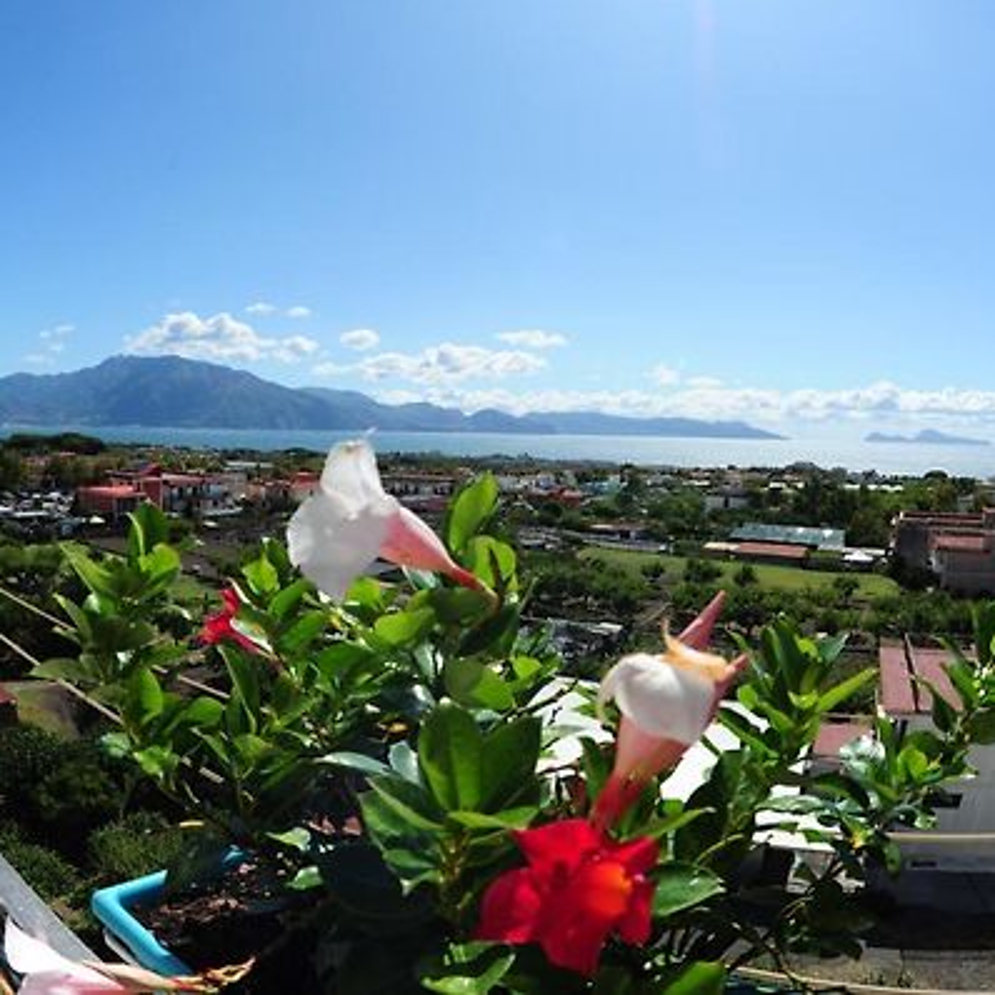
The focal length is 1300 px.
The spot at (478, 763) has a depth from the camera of 51 cm.
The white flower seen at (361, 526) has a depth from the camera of 53 cm.
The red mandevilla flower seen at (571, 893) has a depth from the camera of 45 cm.
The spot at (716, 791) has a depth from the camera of 63 cm.
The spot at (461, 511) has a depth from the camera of 65 cm.
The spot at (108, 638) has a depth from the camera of 67 cm.
